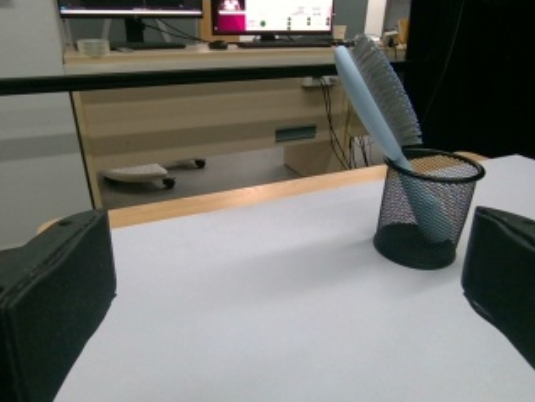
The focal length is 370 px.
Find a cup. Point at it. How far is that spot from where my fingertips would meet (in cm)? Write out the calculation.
Where the fingertips would meet: at (280, 223), depth ≈ 11.4 cm
Cup: at (427, 193), depth ≈ 32.9 cm
Forward = object depth - fingertip depth = 32.9 - 11.4 = 21.5 cm
Right of the fingertips ≈ 15.2 cm
Down from the fingertips ≈ -1.3 cm
Distance = √(forward² + right² + down²) = √(21.5² + 15.2² + (-1.3)²) = 26.4 cm
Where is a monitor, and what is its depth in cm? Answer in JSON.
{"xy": [267, 17], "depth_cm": 175.2}
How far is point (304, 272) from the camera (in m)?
0.357
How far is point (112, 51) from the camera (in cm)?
139.0
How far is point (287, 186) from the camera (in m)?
0.591
